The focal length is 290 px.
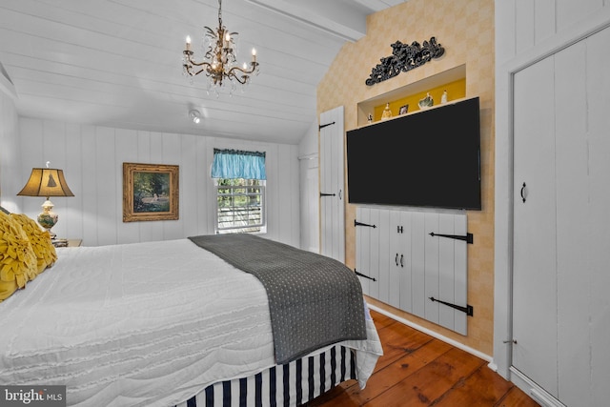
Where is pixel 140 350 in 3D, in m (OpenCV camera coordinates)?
(-0.63, 0.56, 1.12)

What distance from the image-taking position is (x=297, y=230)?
5.46m

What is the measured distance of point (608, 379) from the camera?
133 centimetres

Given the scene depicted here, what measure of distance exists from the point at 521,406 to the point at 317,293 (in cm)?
138

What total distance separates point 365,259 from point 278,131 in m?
2.68

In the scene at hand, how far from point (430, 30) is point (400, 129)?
0.85m

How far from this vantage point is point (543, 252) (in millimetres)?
1704

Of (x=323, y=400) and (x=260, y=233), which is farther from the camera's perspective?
(x=260, y=233)

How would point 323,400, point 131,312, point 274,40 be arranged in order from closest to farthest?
point 131,312 → point 323,400 → point 274,40

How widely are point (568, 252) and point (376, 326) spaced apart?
1667 millimetres

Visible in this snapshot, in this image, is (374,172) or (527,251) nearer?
(527,251)

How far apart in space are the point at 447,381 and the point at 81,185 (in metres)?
4.37

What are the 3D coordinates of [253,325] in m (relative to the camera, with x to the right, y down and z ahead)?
(-0.24, 0.56, 1.36)

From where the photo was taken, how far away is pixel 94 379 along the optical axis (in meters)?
1.04

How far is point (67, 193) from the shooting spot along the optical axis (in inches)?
117

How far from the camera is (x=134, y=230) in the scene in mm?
4043

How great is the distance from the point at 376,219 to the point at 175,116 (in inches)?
118

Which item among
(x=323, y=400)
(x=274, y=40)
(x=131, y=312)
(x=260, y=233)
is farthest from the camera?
(x=260, y=233)

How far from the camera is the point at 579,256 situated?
4.87 feet

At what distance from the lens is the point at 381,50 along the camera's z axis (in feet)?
9.97

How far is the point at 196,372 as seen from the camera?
1.25 meters

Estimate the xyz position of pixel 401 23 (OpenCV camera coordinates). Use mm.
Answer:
(922, -1718, 2812)

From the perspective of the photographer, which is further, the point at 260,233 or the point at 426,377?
the point at 260,233
